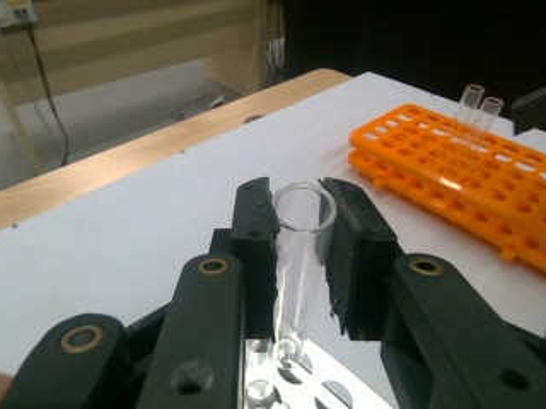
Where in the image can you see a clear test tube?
(299, 275)

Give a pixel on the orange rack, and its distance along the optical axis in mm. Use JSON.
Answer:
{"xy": [485, 181], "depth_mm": 349}

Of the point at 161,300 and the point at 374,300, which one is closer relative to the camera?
the point at 374,300

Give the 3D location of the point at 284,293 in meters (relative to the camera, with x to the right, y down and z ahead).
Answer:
(0.003, 0.024, 0.099)

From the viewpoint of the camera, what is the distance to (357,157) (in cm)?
42.5

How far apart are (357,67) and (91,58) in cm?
102.0

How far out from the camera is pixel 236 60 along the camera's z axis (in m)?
1.971

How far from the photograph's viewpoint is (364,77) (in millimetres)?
650

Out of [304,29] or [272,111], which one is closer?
[272,111]

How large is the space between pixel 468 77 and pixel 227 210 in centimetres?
100.7

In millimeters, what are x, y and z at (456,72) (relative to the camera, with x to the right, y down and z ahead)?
(544, -393, 1117)

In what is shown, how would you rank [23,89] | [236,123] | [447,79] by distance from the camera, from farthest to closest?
[23,89] → [447,79] → [236,123]

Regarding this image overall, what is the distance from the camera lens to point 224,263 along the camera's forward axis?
0.075 metres

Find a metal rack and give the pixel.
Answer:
(299, 385)

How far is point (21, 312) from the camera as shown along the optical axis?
285 mm

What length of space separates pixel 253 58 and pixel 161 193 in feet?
5.433

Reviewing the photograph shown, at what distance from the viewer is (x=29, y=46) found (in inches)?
48.49

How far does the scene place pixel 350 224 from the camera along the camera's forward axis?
8.5 cm

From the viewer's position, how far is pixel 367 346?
0.899 ft

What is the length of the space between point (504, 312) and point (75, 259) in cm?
36.5
